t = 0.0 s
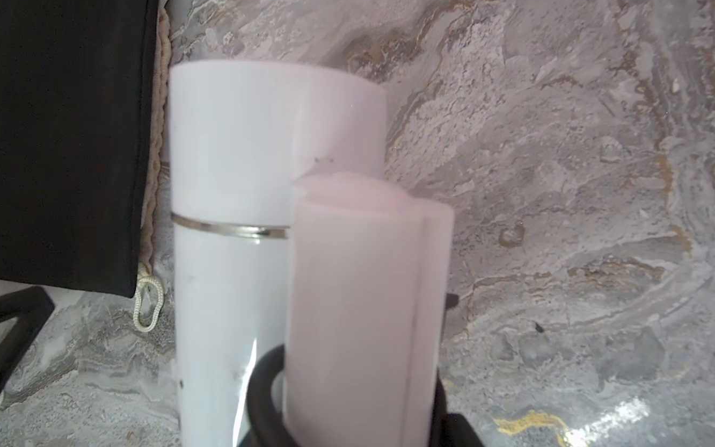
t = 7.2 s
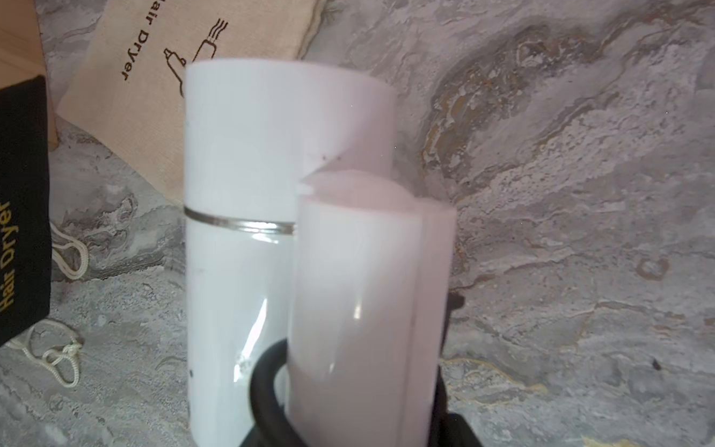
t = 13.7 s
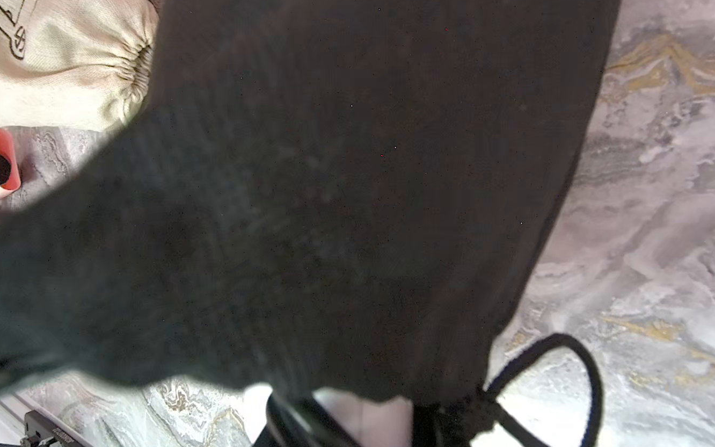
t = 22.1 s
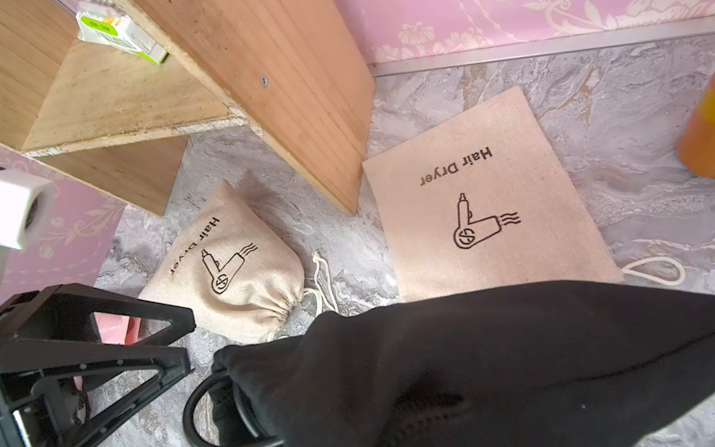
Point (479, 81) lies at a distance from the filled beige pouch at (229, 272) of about 393 millimeters.
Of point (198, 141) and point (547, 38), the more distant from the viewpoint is point (198, 141).
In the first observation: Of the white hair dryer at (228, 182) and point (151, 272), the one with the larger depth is point (151, 272).
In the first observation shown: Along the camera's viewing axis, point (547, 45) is 202 millimeters out.
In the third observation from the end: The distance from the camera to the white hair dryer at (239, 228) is 92 millimeters.
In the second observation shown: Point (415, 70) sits 255 millimeters from the camera.
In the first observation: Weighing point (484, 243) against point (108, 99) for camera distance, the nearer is point (484, 243).
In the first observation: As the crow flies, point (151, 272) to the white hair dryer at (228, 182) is 231 millimeters.
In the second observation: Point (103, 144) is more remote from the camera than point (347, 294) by 285 millimeters.
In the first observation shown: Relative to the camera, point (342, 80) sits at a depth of 90 millimeters.
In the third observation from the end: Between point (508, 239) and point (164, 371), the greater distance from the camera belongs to point (164, 371).
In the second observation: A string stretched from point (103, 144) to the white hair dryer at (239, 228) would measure 347 millimeters.
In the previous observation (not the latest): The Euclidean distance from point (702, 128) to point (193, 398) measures 361 millimeters.
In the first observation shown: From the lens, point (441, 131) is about 216 millimeters away.
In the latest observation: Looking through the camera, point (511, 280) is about 376 millimeters away.
